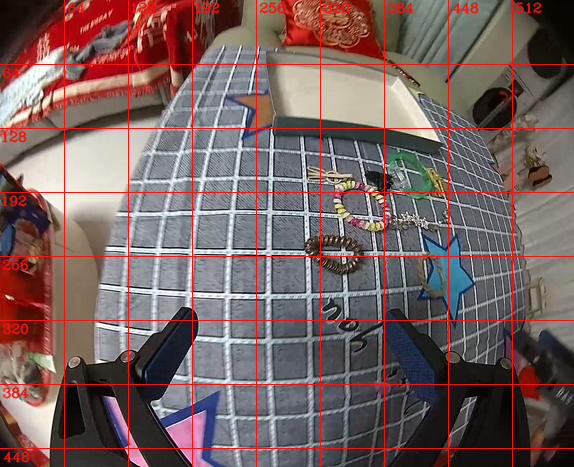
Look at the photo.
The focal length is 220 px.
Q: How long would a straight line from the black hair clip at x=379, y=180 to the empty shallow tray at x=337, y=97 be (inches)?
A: About 7.0 inches.
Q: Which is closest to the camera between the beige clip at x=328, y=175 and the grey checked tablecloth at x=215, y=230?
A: The grey checked tablecloth.
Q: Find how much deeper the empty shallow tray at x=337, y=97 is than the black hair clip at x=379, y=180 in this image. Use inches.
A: About 2.0 inches.
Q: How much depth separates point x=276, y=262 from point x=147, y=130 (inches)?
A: About 24.6 inches.
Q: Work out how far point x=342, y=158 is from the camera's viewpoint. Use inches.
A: About 10.6 inches.
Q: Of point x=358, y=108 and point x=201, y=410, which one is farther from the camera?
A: Point x=358, y=108.
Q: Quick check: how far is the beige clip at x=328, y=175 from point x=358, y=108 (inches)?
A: About 6.6 inches.
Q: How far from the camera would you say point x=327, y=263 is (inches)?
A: About 8.9 inches.
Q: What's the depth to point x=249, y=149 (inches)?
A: About 9.9 inches.
